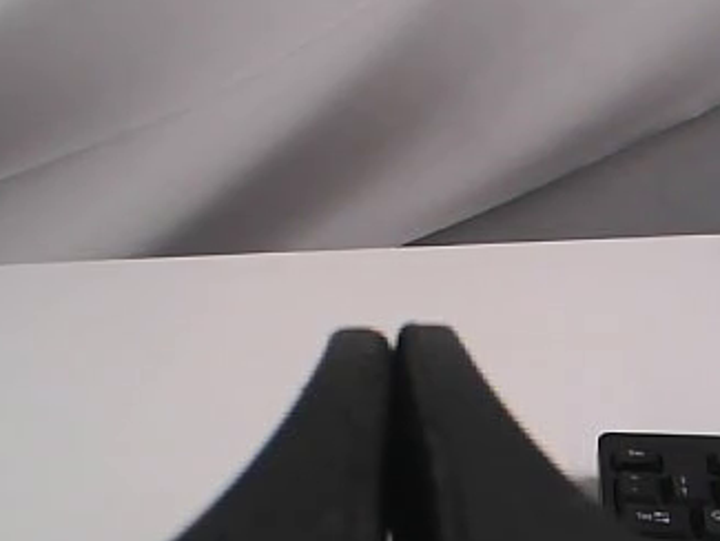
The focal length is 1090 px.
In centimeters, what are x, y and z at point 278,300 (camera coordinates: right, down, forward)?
(-4.3, 1.5, 57.2)

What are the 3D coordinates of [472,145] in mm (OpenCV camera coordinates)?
(76, -84, 725)

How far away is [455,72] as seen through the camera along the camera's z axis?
696mm

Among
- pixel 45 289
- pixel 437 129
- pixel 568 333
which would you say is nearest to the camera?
pixel 568 333

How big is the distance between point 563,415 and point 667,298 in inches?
3.59

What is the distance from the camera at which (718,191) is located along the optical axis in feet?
2.346

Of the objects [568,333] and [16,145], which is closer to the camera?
[568,333]

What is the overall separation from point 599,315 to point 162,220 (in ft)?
1.223

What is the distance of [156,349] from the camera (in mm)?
553

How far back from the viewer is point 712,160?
71.0 cm

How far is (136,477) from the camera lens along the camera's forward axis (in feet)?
1.563

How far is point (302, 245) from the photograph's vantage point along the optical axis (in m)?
0.785

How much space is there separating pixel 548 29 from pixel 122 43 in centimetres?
27.4

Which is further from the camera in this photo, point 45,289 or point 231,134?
point 231,134

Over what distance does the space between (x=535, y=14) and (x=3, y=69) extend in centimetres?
34.9

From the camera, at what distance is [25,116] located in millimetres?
740

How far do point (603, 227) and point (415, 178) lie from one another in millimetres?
133

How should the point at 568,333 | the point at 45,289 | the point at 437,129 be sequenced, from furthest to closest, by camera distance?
the point at 437,129
the point at 45,289
the point at 568,333

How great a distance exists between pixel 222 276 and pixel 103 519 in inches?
6.84

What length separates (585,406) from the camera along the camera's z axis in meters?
0.451

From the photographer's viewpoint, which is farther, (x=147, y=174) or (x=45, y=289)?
(x=147, y=174)

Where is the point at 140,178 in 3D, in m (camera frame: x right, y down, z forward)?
(-0.153, -0.064, 0.760)

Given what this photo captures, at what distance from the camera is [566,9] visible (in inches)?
26.03
